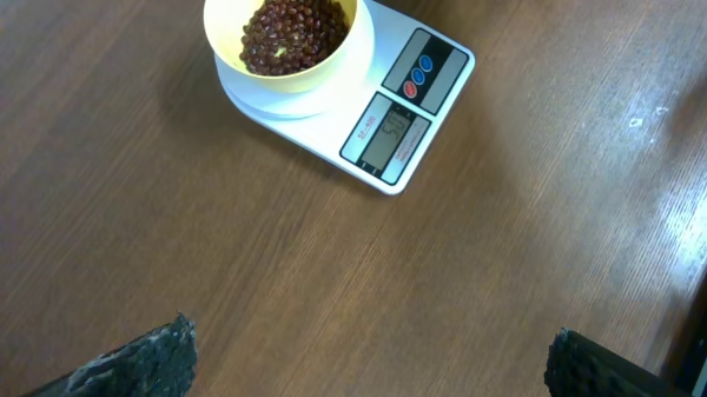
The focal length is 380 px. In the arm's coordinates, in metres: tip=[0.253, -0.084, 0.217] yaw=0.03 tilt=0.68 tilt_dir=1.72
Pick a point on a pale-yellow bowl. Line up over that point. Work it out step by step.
Pale-yellow bowl: pixel (295, 81)
Going straight down, the gripper lands at: (401, 313)
Error right in the image ~ -0.077 m
Error up in the image ~ 0.170 m
Image right, in the arm's axes = (cos(yaw), sin(yaw)) = (cos(0.03), sin(0.03)) = (1.000, 0.030)
Image up, in the arm's axes = (-sin(yaw), cos(yaw)) = (-0.030, 1.000)
Move = error right * image right + error up * image up = -0.077 * (1.000, 0.030) + 0.170 * (-0.030, 1.000) = (-0.082, 0.168) m
Target = tip + move = (0.253, -0.084) + (-0.082, 0.168) = (0.171, 0.084) m
Distance to move = sqrt((-0.082)**2 + 0.168**2) = 0.187 m
Lined up before the move (within 0.02 m)? 0.187 >= 0.02, so no
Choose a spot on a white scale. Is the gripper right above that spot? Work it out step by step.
White scale: pixel (365, 121)
Going straight down, the gripper lands at: (401, 313)
Error right in the image ~ -0.029 m
Error up in the image ~ 0.160 m
Image right, in the arm's axes = (cos(yaw), sin(yaw)) = (cos(0.03), sin(0.03)) = (1.000, 0.030)
Image up, in the arm's axes = (-sin(yaw), cos(yaw)) = (-0.030, 1.000)
Move = error right * image right + error up * image up = -0.029 * (1.000, 0.030) + 0.160 * (-0.030, 1.000) = (-0.034, 0.159) m
Target = tip + move = (0.253, -0.084) + (-0.034, 0.159) = (0.219, 0.075) m
Distance to move = sqrt((-0.034)**2 + 0.159**2) = 0.163 m
Lined up (within 0.02 m)? 0.163 >= 0.02, so no
